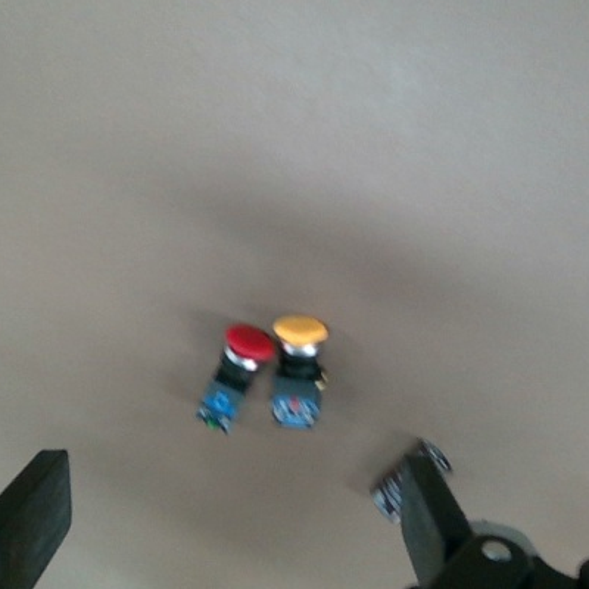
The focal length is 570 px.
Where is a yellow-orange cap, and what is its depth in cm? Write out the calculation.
Pixel: (299, 332)
Endpoints: (274, 331), (327, 331)
Span in pixels = 327 - 274 = 53 px
True span ≈ 3.9 cm
Distance = focal length * true span / span in pixels = 570 * 3.9 / 53 = 41.9 cm
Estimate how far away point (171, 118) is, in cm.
42.8
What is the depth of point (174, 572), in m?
0.509
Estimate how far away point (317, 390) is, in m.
0.433
